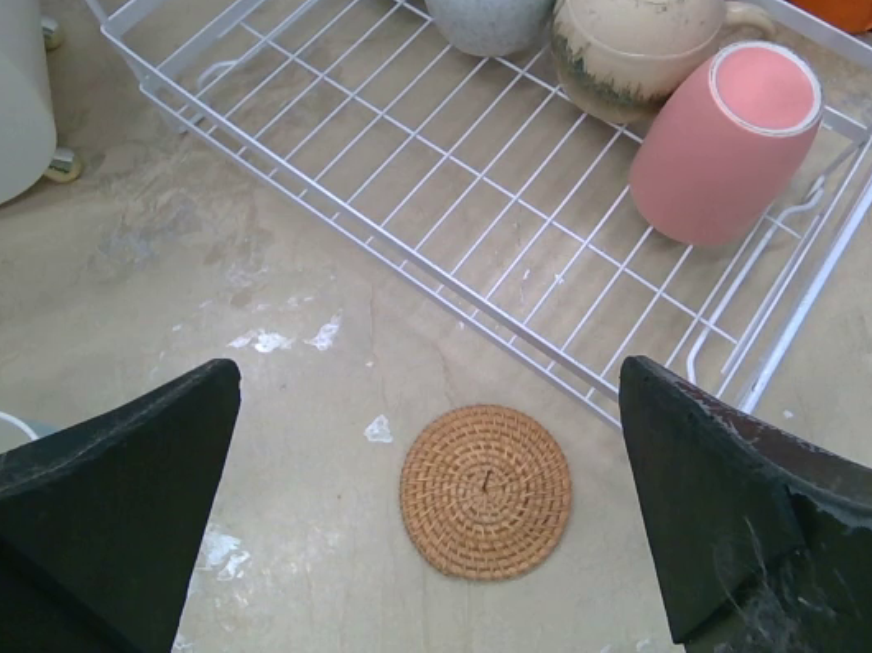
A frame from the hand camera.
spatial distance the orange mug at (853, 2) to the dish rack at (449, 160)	330 millimetres.
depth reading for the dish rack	459 millimetres.
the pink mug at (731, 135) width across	77 millimetres.
